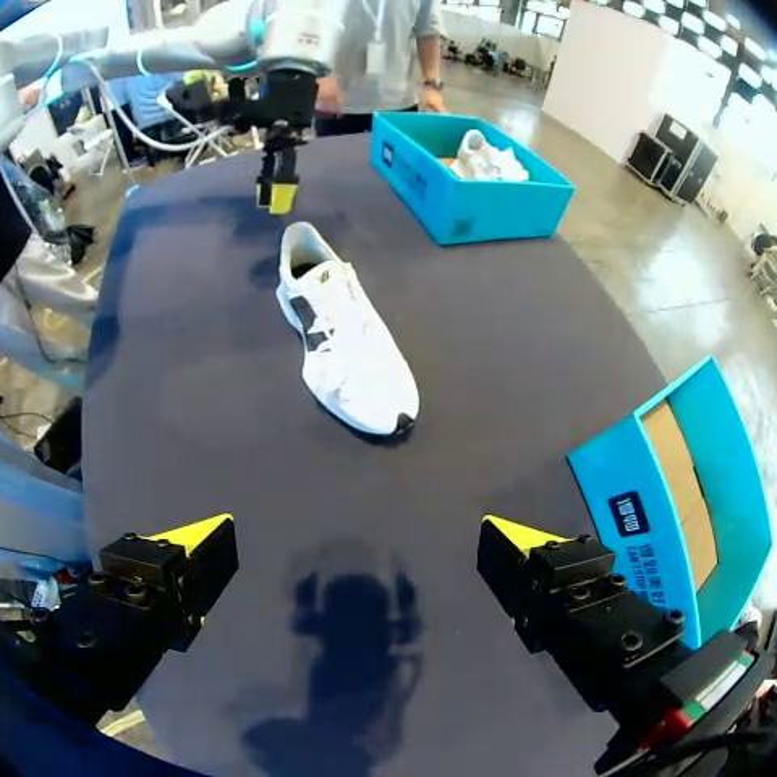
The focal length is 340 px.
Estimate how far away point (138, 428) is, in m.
0.391
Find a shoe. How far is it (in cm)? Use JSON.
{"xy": [356, 371], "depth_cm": 36.0}
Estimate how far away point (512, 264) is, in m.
0.548
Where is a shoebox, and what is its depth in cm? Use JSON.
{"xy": [457, 211], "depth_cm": 48.8}
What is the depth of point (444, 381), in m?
0.437
